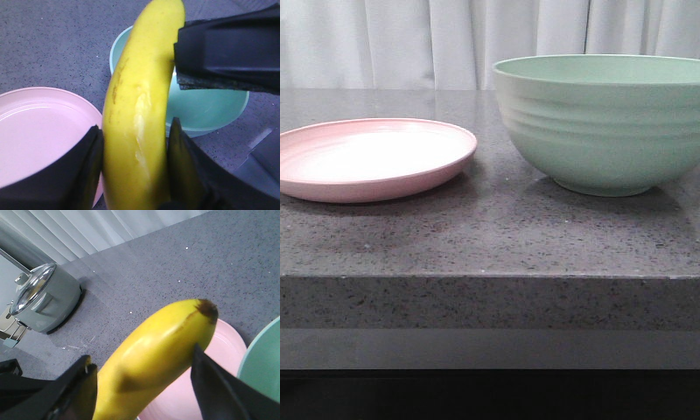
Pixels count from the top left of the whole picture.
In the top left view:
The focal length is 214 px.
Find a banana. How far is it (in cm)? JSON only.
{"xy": [136, 110], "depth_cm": 10.8}
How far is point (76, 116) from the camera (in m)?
0.32
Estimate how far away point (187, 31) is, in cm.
10.6
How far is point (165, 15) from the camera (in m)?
0.14
